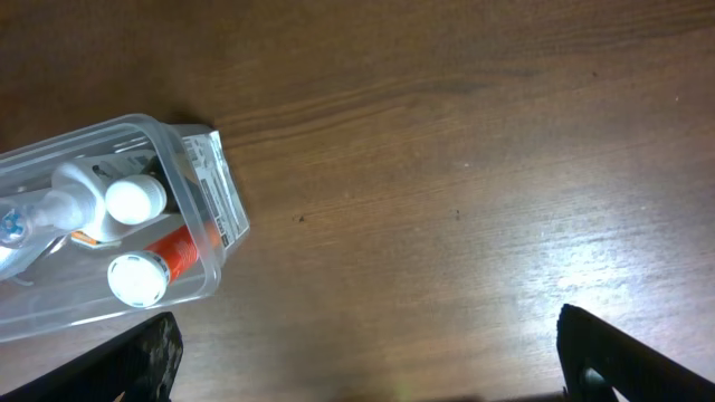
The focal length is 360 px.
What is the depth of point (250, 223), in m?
0.35
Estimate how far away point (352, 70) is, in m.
0.30
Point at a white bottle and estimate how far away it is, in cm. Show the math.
Location: (70, 210)
Edge pixels: (74, 159), (80, 230)
Size in the image = sqrt((80 - 74)^2 + (230 - 159)^2) = 71 px
Real size: about 4.8 cm
Depth = focal length * real size / size in the image = 360 * 4.8 / 71 = 24.3 cm
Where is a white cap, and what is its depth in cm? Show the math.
Location: (135, 199)
Edge pixels: (128, 176), (143, 221)
Size in the image = sqrt((143 - 128)^2 + (221 - 176)^2) = 47 px
Real size: about 2.9 cm
Depth = focal length * real size / size in the image = 360 * 2.9 / 47 = 22.2 cm
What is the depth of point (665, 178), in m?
0.30
